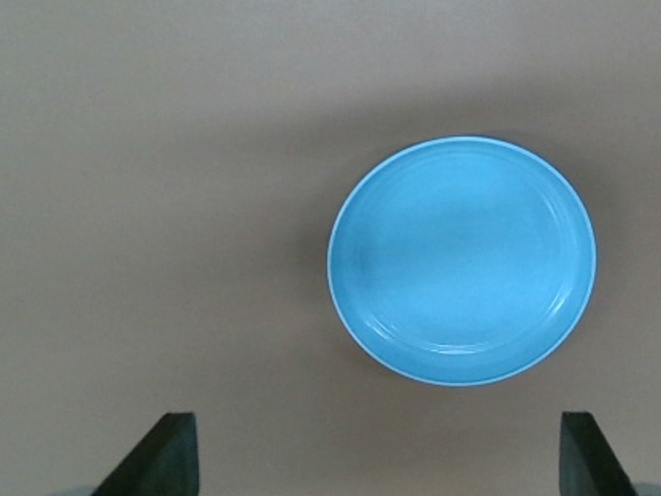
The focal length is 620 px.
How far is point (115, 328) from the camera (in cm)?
48.2
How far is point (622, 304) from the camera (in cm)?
49.2
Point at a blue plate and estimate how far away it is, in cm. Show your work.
Pixel: (463, 253)
Endpoints: (328, 261), (595, 261)
Span in the image = 595 − 328 = 267 px
Physical span ≈ 19.7 cm
Depth = focal length × physical span ÷ span in the image = 620 × 19.7 ÷ 267 = 45.7 cm
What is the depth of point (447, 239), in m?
0.468
